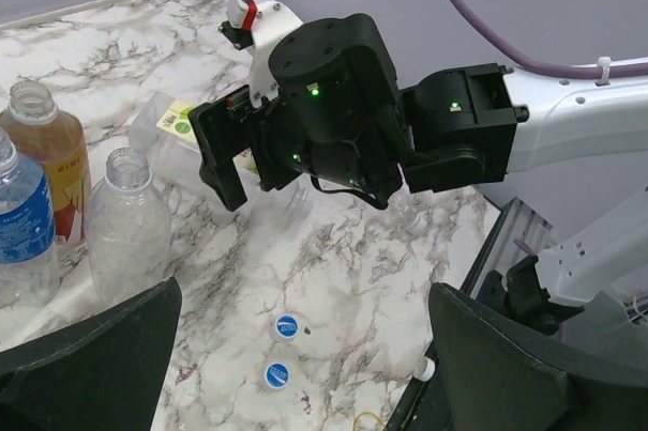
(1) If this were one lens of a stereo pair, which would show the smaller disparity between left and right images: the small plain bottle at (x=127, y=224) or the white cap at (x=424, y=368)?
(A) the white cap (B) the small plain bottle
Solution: A
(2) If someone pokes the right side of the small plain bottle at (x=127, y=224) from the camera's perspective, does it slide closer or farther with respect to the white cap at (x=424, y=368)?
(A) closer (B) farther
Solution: B
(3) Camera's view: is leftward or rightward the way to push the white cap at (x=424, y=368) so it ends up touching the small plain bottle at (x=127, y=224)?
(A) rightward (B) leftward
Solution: B
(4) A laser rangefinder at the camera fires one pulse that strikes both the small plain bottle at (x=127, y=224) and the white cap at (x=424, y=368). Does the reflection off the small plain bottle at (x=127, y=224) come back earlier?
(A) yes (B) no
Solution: A
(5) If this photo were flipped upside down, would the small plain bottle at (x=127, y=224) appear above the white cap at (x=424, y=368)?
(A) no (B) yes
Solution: A
